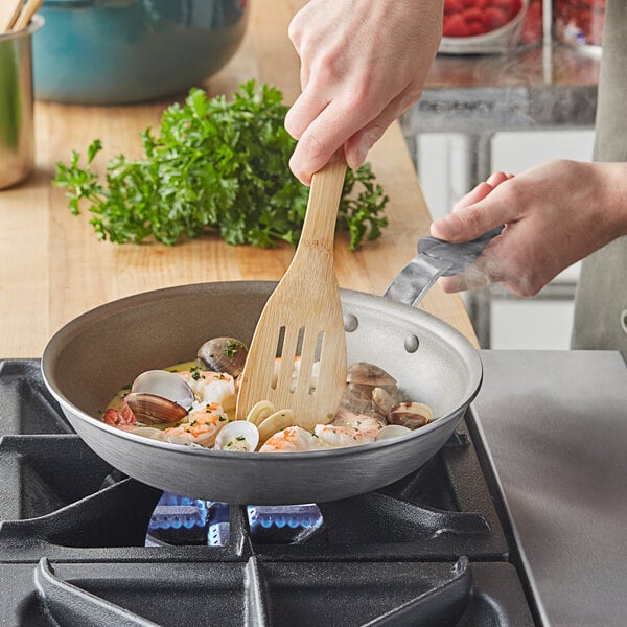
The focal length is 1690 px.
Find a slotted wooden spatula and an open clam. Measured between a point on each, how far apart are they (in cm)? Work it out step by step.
Slotted wooden spatula: pixel (303, 320), depth ≈ 101.2 cm
Open clam: pixel (159, 397), depth ≈ 99.0 cm
Difference in the image plane ≈ 9.6 cm
Depth difference = 101.2 - 99.0 = 2.2 cm
Total distance = sqrt(difference in the image plane^2 + depth difference^2) = sqrt(9.6^2 + 2.2^2) = 9.8 cm
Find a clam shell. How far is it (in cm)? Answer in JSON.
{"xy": [154, 409], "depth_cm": 98.5}
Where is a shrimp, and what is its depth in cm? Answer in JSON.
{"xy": [292, 441], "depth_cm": 93.1}
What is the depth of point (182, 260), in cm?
136.8
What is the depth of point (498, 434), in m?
1.035
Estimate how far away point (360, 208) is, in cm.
138.7
